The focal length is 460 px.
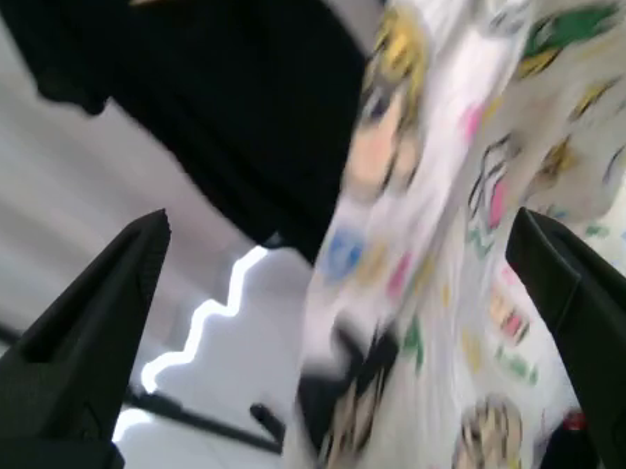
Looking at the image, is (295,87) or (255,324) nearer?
(295,87)

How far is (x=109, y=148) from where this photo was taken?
3.559 feet

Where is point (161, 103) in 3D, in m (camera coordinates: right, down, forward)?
(-0.167, -0.144, 0.496)

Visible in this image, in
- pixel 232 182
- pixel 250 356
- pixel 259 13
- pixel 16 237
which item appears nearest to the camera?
pixel 259 13

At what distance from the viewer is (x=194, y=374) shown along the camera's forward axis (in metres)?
1.29

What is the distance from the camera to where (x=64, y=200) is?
3.452 ft

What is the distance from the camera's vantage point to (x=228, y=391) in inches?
48.18

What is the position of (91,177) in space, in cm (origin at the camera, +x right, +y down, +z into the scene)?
(-53.0, -13.5, 107.3)

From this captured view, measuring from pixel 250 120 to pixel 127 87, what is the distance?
0.451ft

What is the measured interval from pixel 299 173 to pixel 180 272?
84.8 cm

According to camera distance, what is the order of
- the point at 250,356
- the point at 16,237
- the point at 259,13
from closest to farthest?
the point at 259,13 < the point at 16,237 < the point at 250,356

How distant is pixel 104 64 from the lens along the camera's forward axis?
0.45 m

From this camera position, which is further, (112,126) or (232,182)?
(112,126)

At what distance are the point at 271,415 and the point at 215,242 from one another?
0.55m

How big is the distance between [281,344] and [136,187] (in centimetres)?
56.7

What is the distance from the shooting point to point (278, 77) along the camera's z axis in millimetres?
518

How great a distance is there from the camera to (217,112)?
51.6cm

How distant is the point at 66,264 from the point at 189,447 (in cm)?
56.6

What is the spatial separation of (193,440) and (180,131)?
942 mm

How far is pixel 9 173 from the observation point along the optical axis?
0.95m

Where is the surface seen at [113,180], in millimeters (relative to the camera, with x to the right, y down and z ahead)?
(-495, -133, 1116)

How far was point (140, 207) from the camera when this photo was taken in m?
1.19

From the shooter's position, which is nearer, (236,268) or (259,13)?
(259,13)
